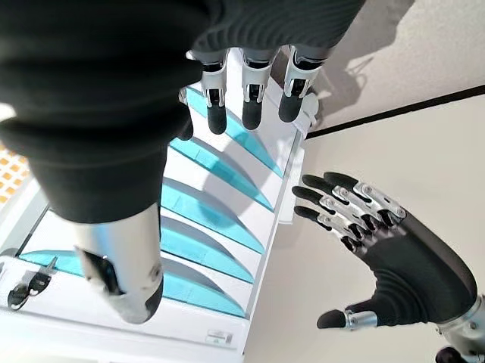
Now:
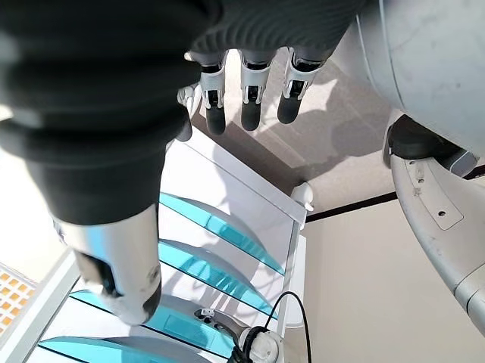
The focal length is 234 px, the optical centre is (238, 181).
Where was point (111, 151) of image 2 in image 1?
on the gripper
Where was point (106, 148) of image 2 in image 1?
on the gripper
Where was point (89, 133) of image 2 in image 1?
on the gripper
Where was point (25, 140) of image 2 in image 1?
on the gripper
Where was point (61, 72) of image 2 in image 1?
on the gripper
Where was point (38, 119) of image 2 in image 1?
on the gripper
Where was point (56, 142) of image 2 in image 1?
on the gripper
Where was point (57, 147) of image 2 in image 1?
on the gripper
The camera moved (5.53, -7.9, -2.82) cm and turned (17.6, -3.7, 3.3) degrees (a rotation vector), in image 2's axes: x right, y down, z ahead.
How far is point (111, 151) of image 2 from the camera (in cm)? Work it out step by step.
Match in image 1: it moves with the camera, so can't triangulate
Depth by eye: about 4.7 cm
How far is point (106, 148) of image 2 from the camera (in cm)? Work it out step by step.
Match in image 1: it moves with the camera, so can't triangulate
Depth by eye: about 4.6 cm
